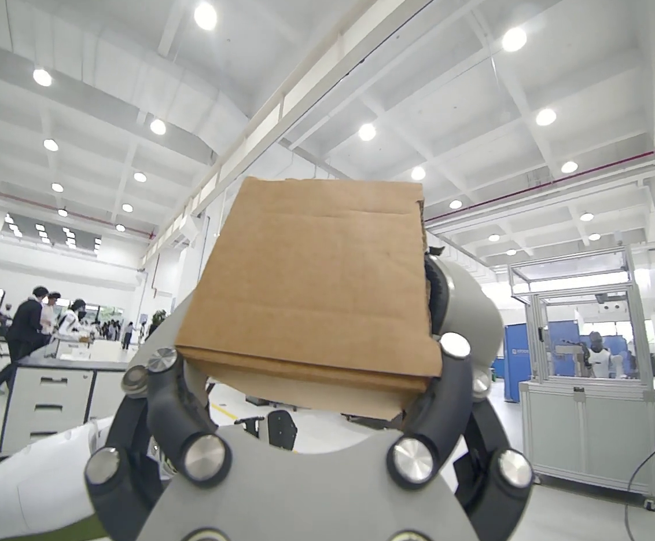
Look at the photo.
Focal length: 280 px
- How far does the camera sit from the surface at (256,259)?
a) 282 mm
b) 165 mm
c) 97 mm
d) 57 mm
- c) 97 mm
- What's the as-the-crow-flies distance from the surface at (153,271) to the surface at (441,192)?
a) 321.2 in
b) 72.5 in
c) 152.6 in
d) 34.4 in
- a) 321.2 in
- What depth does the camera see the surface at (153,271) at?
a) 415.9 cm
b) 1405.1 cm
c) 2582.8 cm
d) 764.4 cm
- d) 764.4 cm
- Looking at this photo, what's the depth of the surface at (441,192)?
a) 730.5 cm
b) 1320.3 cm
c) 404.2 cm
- a) 730.5 cm
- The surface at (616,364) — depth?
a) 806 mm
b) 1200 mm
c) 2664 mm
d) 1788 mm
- c) 2664 mm
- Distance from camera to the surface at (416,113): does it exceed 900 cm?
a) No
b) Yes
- a) No
